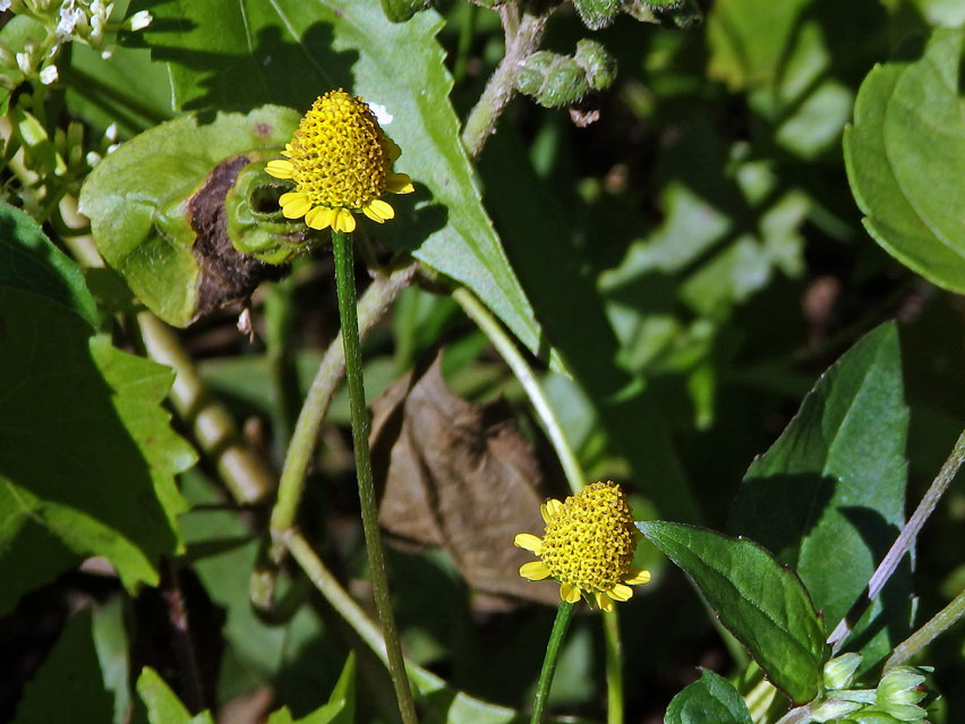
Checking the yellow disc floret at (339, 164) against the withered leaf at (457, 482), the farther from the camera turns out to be the withered leaf.
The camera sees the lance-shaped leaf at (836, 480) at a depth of 16 centimetres.
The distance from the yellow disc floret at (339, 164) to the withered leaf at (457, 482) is 5 centimetres.
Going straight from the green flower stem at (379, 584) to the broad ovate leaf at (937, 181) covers 7 centimetres.
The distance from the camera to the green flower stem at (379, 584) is 14 centimetres.
